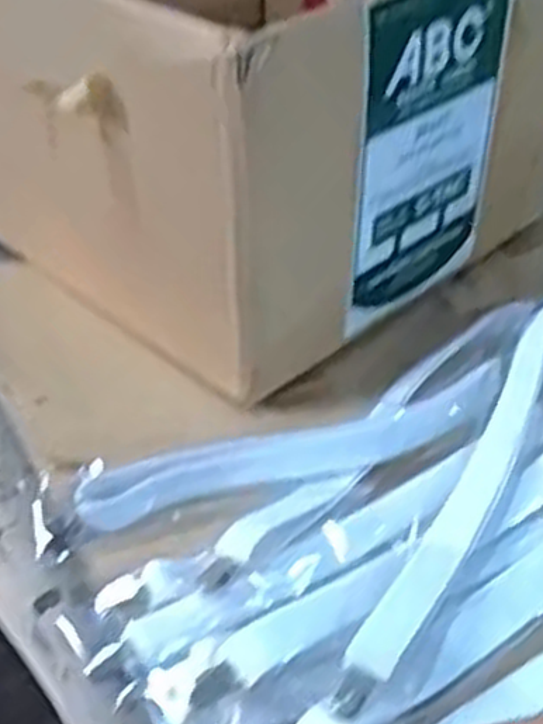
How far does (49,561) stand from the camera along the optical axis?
1.958 ft

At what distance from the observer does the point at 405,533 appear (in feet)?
1.98

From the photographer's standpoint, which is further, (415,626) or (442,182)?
(442,182)

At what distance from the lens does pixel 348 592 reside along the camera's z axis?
56.1cm

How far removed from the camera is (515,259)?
32.51 inches

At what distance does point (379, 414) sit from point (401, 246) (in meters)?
0.12

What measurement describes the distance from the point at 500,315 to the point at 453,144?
0.12 m

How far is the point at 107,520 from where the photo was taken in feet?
1.99

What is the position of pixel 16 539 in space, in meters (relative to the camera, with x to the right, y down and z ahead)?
(-0.153, 0.107, 0.621)

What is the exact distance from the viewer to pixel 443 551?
1.920 ft

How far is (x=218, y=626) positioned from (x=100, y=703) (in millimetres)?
78

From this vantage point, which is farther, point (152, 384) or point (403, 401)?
point (152, 384)

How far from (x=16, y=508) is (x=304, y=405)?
0.19 metres

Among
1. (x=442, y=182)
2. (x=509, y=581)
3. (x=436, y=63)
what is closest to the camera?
(x=509, y=581)

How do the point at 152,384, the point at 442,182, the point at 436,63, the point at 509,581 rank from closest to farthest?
the point at 509,581 → the point at 436,63 → the point at 442,182 → the point at 152,384

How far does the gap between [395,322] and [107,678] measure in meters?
0.34

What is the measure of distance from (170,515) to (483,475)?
7.45 inches

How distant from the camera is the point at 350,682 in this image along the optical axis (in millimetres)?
505

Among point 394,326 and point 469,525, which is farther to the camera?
point 394,326

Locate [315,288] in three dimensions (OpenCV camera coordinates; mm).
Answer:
(29, -47, 678)

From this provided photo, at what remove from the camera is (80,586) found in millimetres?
590

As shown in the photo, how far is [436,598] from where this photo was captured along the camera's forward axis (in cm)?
56.0

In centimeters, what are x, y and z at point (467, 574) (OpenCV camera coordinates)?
(11.1, 12.0, 57.9)
